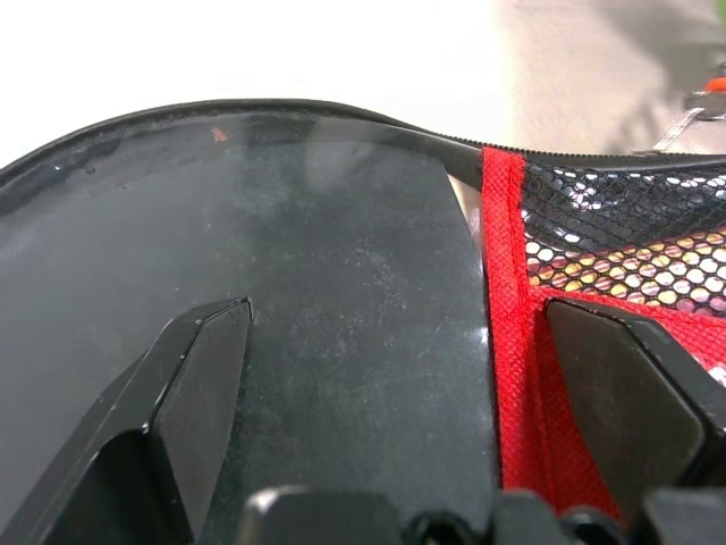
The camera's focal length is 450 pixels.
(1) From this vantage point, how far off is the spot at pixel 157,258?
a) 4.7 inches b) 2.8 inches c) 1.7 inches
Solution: a
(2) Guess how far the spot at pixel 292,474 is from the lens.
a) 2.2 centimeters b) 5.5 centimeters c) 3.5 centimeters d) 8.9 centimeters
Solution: d
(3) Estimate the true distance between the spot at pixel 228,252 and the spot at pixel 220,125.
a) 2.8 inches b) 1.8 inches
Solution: b
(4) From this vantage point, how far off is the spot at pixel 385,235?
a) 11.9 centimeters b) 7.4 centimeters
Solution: a
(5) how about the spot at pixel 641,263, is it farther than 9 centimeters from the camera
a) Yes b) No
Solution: a
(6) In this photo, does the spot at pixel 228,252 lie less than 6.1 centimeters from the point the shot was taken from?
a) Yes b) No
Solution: b
